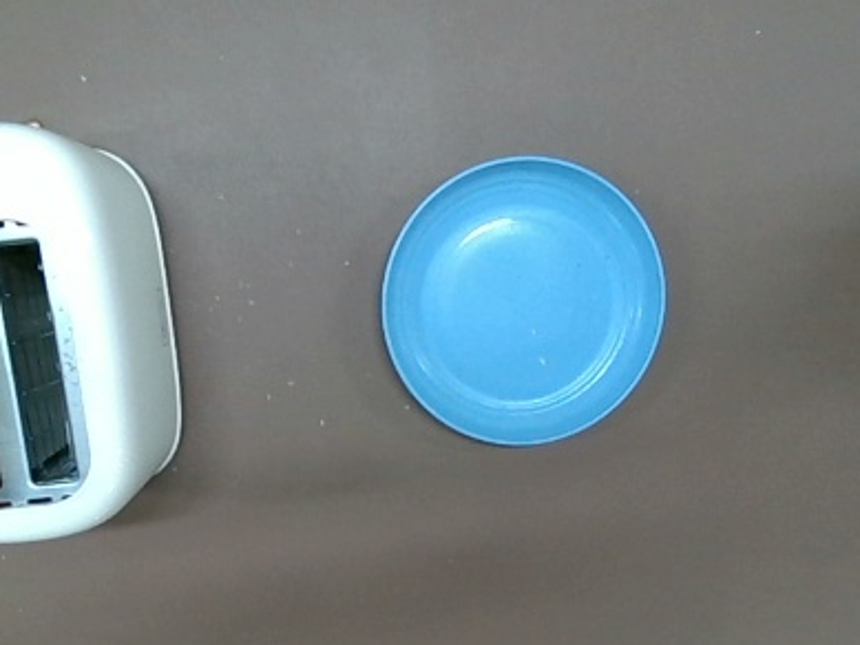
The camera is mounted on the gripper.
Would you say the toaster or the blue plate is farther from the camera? blue plate
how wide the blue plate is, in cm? 19.8
